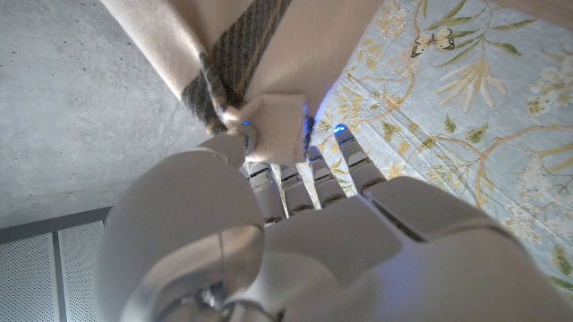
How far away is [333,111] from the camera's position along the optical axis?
65.3 centimetres

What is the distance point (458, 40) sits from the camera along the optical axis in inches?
17.42

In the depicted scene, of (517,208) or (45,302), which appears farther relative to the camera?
(45,302)

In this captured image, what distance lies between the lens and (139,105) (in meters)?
0.981

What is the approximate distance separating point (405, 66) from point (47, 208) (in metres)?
1.677

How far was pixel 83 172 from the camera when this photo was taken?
1.029 m

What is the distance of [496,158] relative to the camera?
419mm

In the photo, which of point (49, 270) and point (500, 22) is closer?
point (500, 22)

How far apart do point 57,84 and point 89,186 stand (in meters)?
0.557

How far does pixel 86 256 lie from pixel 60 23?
990mm

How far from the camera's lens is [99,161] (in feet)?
3.422

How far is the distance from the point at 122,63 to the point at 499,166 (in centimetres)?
126.2

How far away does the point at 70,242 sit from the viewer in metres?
1.046

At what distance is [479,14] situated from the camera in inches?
16.50

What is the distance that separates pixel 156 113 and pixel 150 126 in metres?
0.085

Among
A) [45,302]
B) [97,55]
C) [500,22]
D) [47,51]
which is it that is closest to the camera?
[500,22]

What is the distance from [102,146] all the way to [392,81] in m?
1.293

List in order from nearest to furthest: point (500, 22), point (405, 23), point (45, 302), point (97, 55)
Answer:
1. point (500, 22)
2. point (405, 23)
3. point (97, 55)
4. point (45, 302)

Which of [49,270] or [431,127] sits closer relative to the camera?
[431,127]

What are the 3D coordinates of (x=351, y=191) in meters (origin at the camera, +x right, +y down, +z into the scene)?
(0.220, 0.075, 0.635)

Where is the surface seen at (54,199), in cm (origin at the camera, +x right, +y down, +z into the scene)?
(-116.7, 15.5, 102.1)

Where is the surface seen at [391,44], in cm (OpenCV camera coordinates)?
(29.0, -29.6, 52.7)

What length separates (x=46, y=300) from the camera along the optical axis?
90.6 cm
